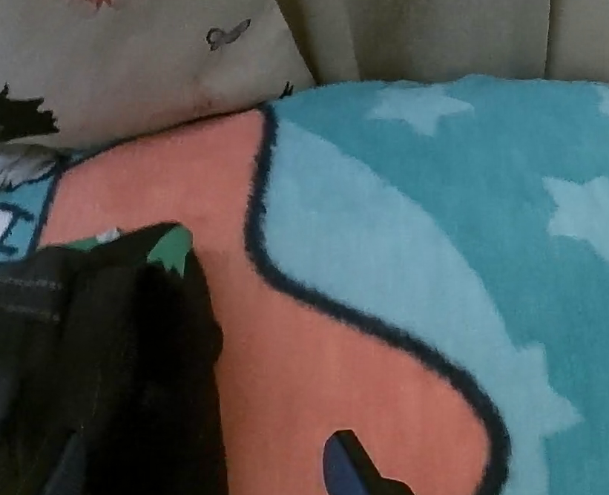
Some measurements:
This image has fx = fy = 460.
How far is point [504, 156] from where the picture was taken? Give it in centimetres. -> 21.8 centimetres
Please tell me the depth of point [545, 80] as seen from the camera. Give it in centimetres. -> 25.7 centimetres
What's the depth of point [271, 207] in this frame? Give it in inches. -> 8.5 inches
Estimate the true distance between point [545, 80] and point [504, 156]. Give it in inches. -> 3.7 inches
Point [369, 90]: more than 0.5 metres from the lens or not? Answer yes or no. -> No
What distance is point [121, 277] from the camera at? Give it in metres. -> 0.138 metres
